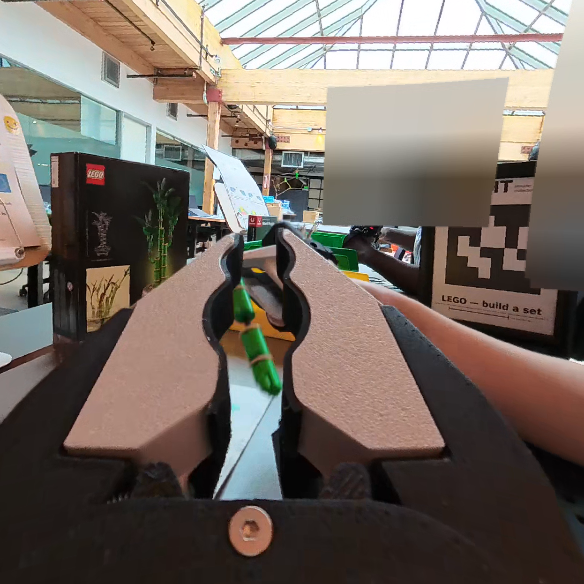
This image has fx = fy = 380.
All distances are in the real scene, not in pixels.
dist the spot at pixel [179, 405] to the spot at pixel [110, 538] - 2.4 centimeters.
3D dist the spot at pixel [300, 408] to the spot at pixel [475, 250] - 73.3 centimeters.
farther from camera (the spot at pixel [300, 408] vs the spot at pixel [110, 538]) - The spot at pixel [300, 408].
